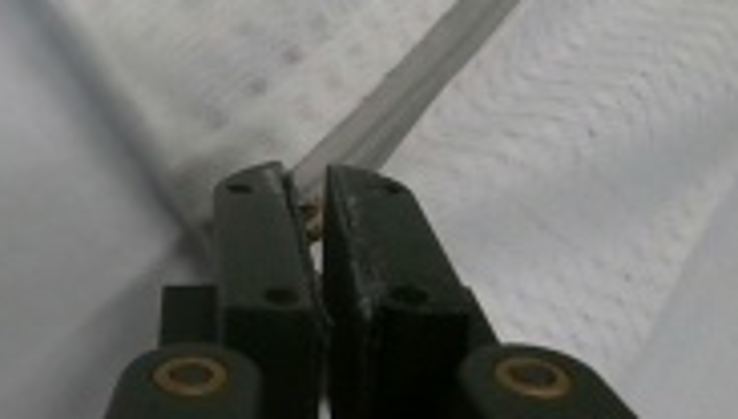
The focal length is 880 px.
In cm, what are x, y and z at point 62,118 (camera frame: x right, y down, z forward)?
(-4.1, -1.2, 11.4)

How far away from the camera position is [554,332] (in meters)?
0.16

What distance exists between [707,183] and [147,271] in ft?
0.46

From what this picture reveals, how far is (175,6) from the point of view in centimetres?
12.1

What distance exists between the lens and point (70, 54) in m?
0.12

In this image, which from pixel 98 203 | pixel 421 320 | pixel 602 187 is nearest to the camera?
pixel 421 320

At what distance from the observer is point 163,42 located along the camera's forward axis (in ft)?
0.38

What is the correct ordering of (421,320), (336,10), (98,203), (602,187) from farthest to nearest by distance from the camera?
(602,187) > (336,10) > (98,203) > (421,320)

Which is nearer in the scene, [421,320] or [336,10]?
[421,320]

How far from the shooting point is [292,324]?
79mm

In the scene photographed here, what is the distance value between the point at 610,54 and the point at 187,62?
0.340 ft

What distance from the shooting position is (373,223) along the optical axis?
0.09 metres

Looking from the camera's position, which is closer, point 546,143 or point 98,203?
point 98,203

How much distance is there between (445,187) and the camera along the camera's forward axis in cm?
14.7

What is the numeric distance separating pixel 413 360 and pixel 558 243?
92mm

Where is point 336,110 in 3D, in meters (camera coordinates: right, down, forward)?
(-0.005, -0.015, 0.136)

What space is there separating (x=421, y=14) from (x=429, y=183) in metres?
0.03

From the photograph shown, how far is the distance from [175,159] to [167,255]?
1.3 centimetres

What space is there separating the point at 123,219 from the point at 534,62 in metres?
0.09

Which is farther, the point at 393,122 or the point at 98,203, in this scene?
the point at 393,122

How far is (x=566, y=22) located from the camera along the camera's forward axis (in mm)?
184

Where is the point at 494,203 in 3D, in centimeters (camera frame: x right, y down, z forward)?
(2.0, -0.1, 15.4)

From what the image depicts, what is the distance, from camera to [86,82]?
0.12 m
